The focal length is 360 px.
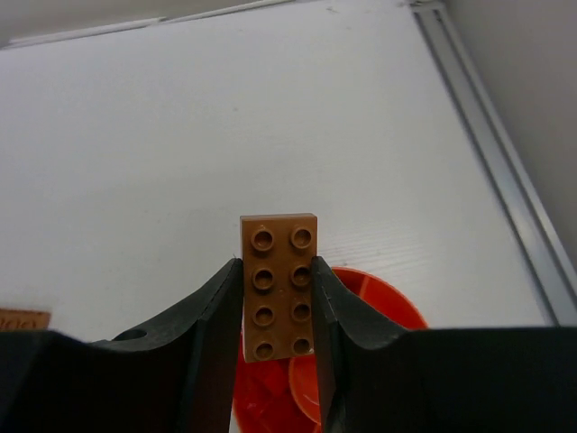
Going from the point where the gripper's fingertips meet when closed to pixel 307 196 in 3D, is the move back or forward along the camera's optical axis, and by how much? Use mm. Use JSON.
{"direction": "forward", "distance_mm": 248}

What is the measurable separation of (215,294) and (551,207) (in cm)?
44.0

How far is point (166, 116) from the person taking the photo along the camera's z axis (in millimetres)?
443

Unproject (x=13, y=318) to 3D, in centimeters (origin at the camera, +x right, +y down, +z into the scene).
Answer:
(-27.4, 9.9, 34.8)

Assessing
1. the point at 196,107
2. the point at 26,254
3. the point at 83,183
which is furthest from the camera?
the point at 196,107

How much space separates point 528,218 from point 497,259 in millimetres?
79

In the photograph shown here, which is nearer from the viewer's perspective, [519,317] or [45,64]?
[519,317]

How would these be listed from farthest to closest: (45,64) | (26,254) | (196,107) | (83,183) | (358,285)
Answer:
(45,64) > (196,107) > (83,183) > (26,254) > (358,285)

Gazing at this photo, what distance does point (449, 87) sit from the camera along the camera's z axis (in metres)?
0.460

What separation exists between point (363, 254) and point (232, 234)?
5.53 inches

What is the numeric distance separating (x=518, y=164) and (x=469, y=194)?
0.290ft

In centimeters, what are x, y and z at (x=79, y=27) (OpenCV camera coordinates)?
(-29.8, -27.1, 49.8)

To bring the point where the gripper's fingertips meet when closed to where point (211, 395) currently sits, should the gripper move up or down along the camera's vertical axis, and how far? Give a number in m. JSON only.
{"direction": "down", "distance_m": 0.019}

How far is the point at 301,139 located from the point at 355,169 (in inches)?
2.92

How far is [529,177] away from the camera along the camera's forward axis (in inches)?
16.61

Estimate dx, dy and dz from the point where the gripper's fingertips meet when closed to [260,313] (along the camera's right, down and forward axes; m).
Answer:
(-0.007, 0.020, 0.001)

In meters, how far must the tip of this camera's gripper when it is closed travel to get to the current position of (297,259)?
0.009

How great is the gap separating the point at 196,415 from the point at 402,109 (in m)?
0.436

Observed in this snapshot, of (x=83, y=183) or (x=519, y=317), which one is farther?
(x=83, y=183)

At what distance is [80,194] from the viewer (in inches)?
15.96

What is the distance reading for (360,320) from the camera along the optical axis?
0.082 m

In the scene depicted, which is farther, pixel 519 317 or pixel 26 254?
pixel 26 254

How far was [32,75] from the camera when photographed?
473 mm

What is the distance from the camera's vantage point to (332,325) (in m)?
0.079

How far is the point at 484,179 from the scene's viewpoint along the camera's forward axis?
0.399 meters

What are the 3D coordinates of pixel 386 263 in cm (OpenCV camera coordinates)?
(9.9, 4.6, 36.6)

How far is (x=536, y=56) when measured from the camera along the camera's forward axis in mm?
404
